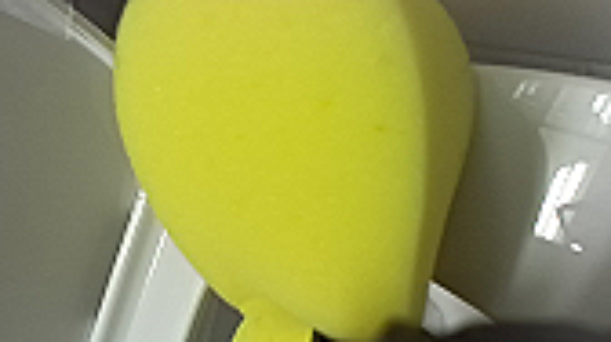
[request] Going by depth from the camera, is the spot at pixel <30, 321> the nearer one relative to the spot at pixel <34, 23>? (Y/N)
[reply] N
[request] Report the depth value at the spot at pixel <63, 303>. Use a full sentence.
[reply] The camera sees the spot at pixel <63, 303> at a depth of 240 millimetres.
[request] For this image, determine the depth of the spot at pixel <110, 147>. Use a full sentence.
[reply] Relative to the camera, the spot at pixel <110, 147> sits at a depth of 237 millimetres.
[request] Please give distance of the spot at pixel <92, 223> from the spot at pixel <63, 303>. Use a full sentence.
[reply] The straight-line distance between the spot at pixel <92, 223> and the spot at pixel <63, 303> is 65 millimetres.
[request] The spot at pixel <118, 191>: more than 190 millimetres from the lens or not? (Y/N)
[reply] Y
